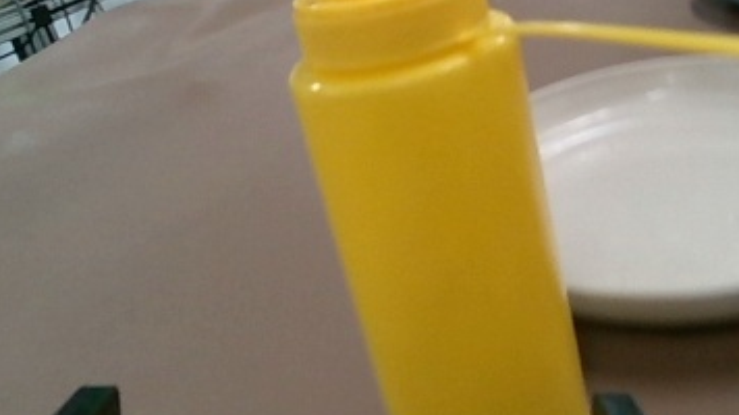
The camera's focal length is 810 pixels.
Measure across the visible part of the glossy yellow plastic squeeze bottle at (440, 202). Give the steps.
True size ≈ 4.1 cm
Edge pixels: (334, 233), (538, 174)
Apparent size = √((538 − 334)² + (233 − 174)²) = 212 px
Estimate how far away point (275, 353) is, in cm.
30.9
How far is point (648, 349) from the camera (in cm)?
26.2
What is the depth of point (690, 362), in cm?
25.3
